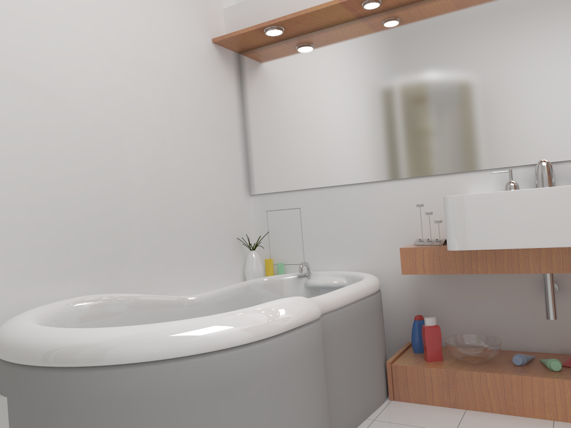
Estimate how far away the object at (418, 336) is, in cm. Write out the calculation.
Edge pixels: (418, 315), (417, 353)
Real size: about 18.9 cm
Size in the image = sqrt((418 - 417)^2 + (353 - 315)^2) = 38 px
Focal length: about 490 px
Depth = focal length * real size / size in the image = 490 * 18.9 / 38 = 243.7 cm
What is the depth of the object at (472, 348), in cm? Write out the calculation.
Edge pixels: (445, 342), (501, 342)
Real size: about 25.8 cm
Size in the image = 501 - 445 = 56 px
Depth = focal length * real size / size in the image = 490 * 25.8 / 56 = 225.8 cm
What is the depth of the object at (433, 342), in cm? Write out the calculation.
Edge pixels: (430, 317), (434, 361)
Real size: about 20.6 cm
Size in the image = sqrt((434 - 430)^2 + (361 - 317)^2) = 44 px
Depth = focal length * real size / size in the image = 490 * 20.6 / 44 = 229.4 cm
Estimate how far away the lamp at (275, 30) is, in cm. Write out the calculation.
Edge pixels: (263, 30), (283, 30)
Real size: about 10.9 cm
Size in the image = 283 - 263 = 20 px
Depth = focal length * real size / size in the image = 490 * 10.9 / 20 = 267.1 cm
